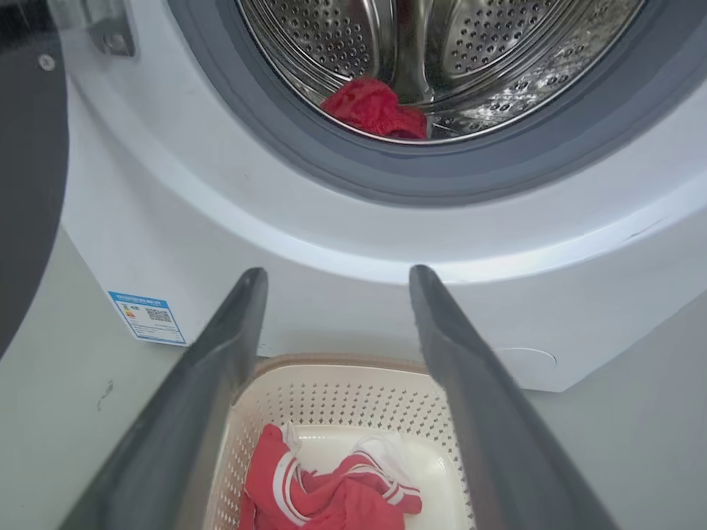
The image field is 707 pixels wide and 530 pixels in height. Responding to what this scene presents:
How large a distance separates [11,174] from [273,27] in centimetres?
48.2

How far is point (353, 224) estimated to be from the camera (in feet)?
1.09

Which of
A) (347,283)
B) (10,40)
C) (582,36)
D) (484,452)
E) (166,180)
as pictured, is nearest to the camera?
(484,452)

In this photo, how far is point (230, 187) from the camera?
1.020 feet

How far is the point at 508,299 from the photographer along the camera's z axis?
0.36m

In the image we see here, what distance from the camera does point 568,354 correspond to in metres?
0.44

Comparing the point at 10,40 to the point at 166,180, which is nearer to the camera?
the point at 10,40

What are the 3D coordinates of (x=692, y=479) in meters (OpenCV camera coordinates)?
(0.461, 0.292, 0.485)

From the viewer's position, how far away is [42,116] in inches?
7.43

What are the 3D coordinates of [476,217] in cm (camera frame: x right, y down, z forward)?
(10.6, -4.1, 31.6)

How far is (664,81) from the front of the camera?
220 mm

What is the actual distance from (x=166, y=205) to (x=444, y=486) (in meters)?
0.45

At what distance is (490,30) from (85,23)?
0.55 m

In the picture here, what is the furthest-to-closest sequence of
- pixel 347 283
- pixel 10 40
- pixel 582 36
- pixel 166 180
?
1. pixel 582 36
2. pixel 347 283
3. pixel 166 180
4. pixel 10 40

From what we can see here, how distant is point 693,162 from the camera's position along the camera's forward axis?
25.9cm

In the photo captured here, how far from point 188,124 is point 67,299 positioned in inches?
18.09

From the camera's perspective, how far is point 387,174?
0.956 ft

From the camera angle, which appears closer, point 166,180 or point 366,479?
point 166,180

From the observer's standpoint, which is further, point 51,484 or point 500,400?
point 51,484

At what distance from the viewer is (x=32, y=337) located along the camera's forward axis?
0.51 meters

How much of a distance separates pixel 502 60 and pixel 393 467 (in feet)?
2.00

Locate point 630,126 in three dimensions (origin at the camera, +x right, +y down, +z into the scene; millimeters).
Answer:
(187, -94, 242)

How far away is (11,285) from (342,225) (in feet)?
0.78
